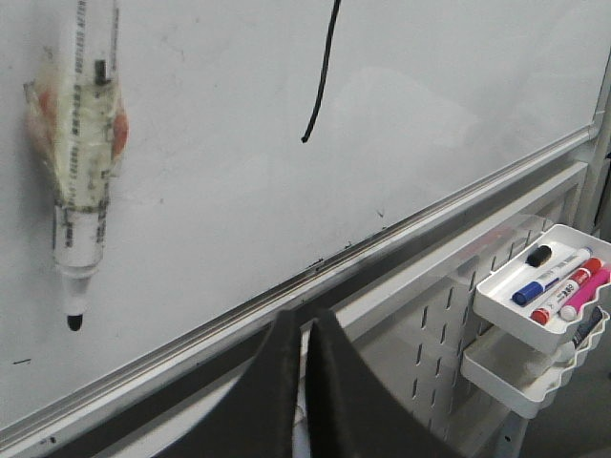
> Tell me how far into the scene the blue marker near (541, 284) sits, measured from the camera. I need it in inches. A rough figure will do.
20
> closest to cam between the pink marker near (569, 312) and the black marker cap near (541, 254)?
pink marker
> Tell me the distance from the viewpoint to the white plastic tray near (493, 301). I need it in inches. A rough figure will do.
18
